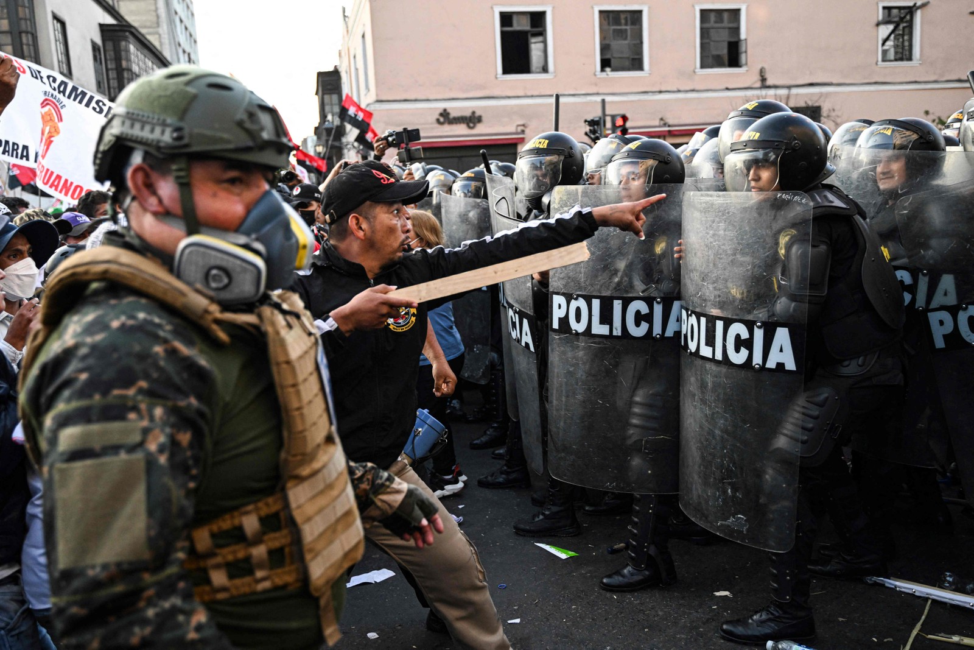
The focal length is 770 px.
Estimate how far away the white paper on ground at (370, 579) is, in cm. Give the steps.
Endpoints: (346, 584), (394, 574)
True size ≈ 26.0 cm
Apparent size = √((394 - 346)² + (584 - 574)²) = 49 px
Distance = focal length · true size / apparent size = 770 · 26.0 / 49 = 408.6 cm
